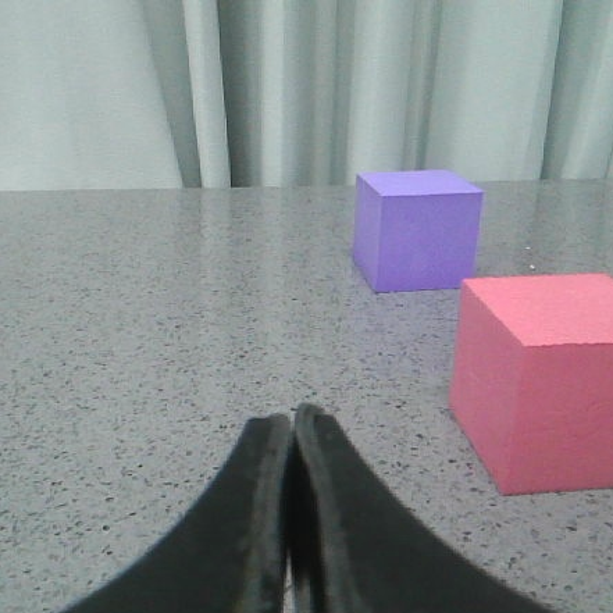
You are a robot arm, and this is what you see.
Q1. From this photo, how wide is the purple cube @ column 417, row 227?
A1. 8.1 cm

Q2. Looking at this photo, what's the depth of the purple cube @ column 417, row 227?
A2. 39.4 cm

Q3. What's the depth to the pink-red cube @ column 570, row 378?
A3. 22.3 cm

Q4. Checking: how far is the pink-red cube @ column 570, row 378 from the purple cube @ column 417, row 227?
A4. 18.5 cm

